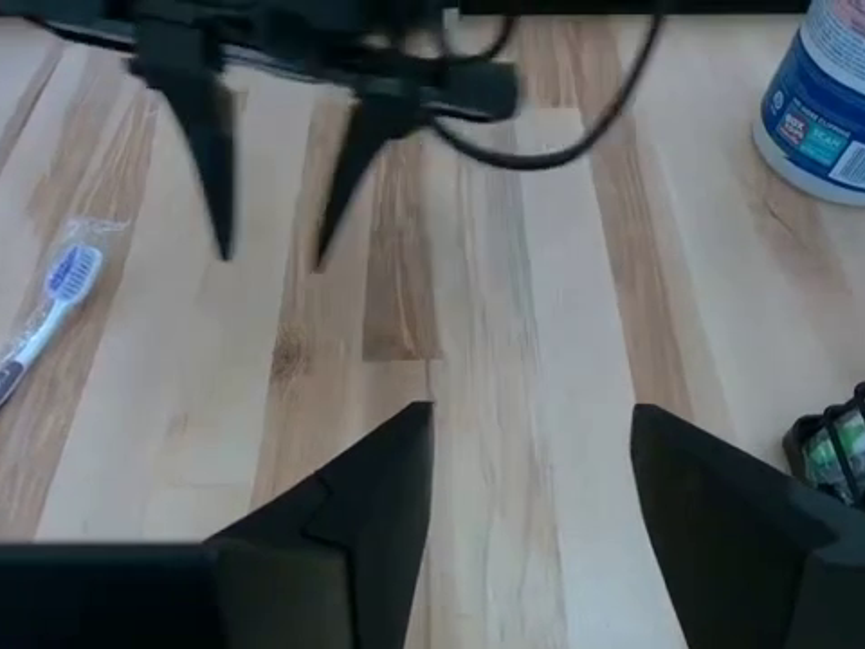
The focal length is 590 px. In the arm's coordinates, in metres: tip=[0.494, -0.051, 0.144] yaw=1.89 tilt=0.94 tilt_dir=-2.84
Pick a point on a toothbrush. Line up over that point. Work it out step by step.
Toothbrush: pixel (74, 271)
Spot straight below the gripper: (496, 577)
Offset right in the image ≈ -0.211 m
Offset up in the image ≈ 0.137 m
Image right, in the arm's axes = (cos(yaw), sin(yaw)) = (cos(1.89), sin(1.89)) = (-0.314, 0.949)
Image up, in the arm's axes = (-sin(yaw), cos(yaw)) = (-0.949, -0.314)
Move = offset right * image right + offset up * image up = -0.211 * (-0.314, 0.949) + 0.137 * (-0.949, -0.314) = (-0.064, -0.243) m
Goal = tip + move = (0.494, -0.051) + (-0.064, -0.243) = (0.430, -0.294) m
Distance to move = sqrt((-0.064)^2 + (-0.243)^2) = 0.251 m
Lined up before moving (within 0.02 m)? 0.251 >= 0.02, so no
